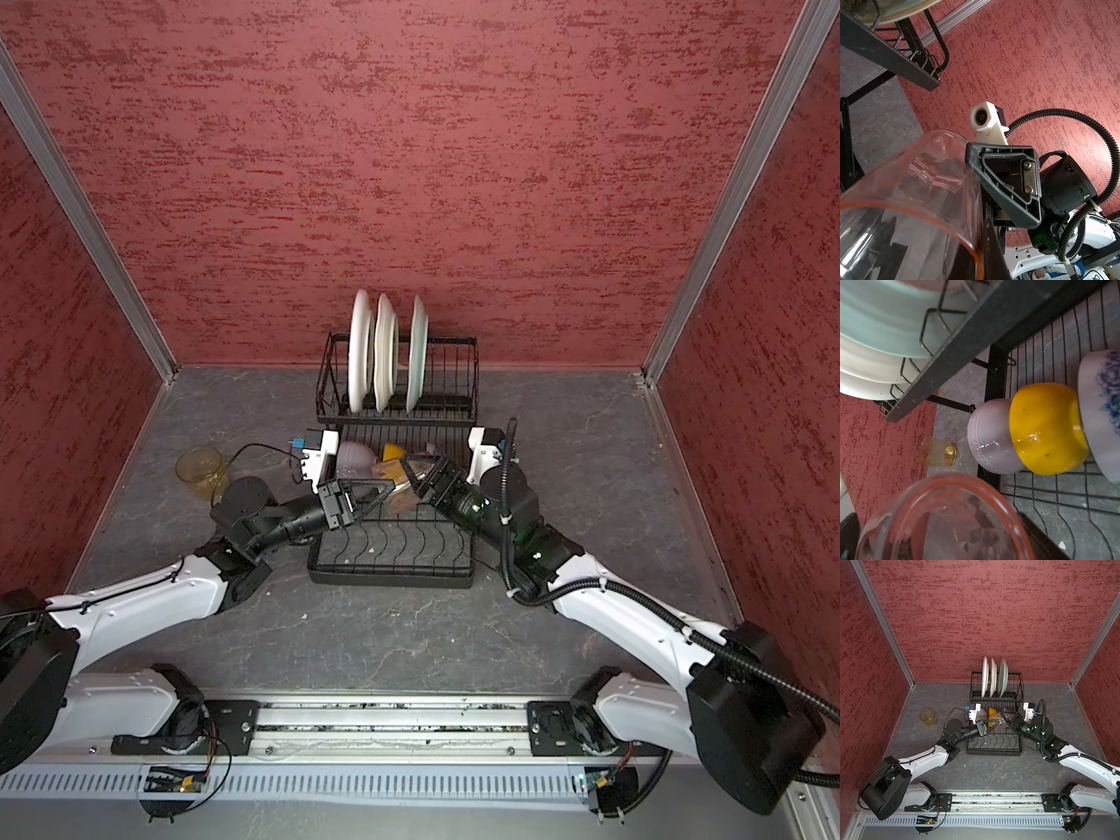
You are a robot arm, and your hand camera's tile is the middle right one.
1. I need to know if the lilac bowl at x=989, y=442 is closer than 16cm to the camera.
no
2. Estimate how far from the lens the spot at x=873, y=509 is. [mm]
Close to 584mm.
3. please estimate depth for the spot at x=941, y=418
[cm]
I'd say 69.8cm.
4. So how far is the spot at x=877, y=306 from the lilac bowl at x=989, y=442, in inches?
Roughly 8.1in in a straight line.
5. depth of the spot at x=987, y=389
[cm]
Depth: 37.8cm.
